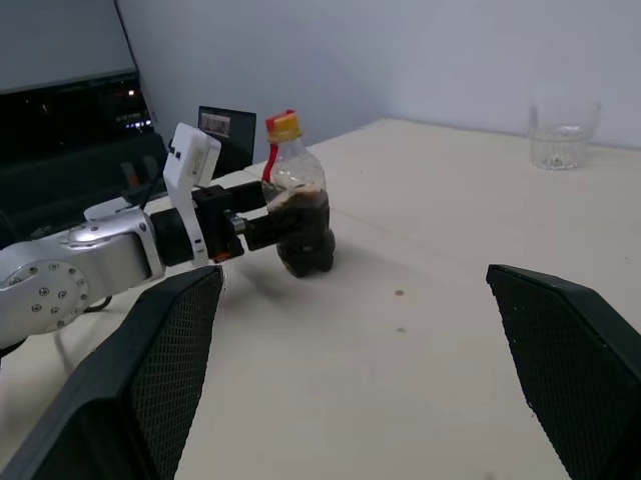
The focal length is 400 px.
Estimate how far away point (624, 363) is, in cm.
6.0
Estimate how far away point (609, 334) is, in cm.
6.4
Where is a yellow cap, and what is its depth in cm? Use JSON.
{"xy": [283, 129], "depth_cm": 34.6}
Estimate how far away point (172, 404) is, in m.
0.07
